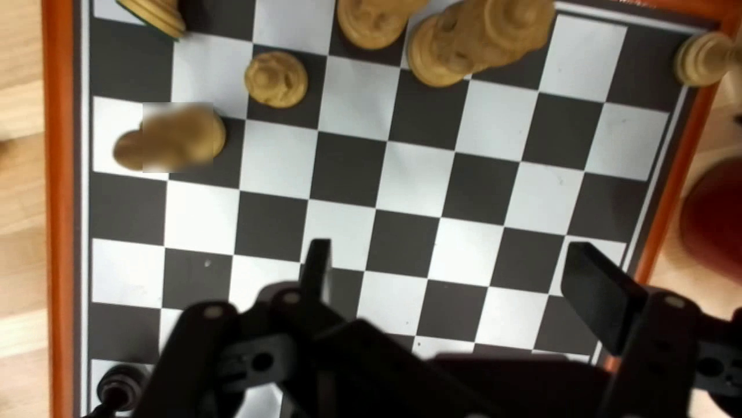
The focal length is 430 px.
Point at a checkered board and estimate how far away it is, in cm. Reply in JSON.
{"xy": [454, 179], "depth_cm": 24.8}
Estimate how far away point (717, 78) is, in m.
0.227
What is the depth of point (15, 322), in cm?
27.8
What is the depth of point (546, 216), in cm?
25.7
